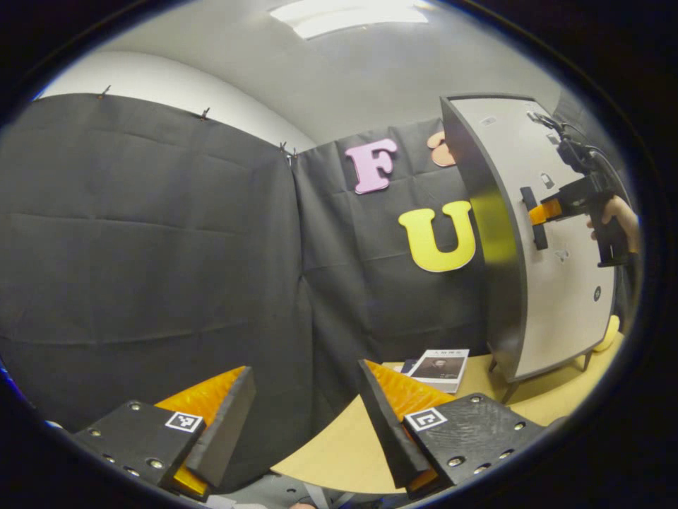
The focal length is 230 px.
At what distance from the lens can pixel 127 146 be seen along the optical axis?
45.7 centimetres

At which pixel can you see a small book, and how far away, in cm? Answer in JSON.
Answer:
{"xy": [440, 367], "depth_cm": 61.5}

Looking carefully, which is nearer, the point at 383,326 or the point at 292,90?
the point at 383,326

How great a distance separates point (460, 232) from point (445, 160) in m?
0.46

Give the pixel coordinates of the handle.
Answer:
[540,237]

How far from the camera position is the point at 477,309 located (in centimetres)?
89.6

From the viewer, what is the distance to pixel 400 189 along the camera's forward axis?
1124 millimetres

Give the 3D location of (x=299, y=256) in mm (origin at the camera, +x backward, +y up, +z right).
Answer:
(-1191, -15, -208)

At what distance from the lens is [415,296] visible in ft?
3.34

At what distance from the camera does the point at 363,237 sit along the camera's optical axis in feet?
3.77

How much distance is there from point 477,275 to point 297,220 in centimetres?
100.7

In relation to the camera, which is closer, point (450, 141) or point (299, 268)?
point (450, 141)

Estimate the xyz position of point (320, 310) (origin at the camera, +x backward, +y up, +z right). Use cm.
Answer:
(-114.3, -33.3, -8.8)

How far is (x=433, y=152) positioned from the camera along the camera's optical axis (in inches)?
42.37

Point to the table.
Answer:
(347,445)

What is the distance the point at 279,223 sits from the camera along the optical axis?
1115mm

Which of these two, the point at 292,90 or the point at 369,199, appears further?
the point at 292,90

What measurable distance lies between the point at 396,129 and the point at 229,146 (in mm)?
990

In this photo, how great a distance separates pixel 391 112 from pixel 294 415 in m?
3.24

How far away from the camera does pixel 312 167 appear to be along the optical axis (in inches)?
51.64
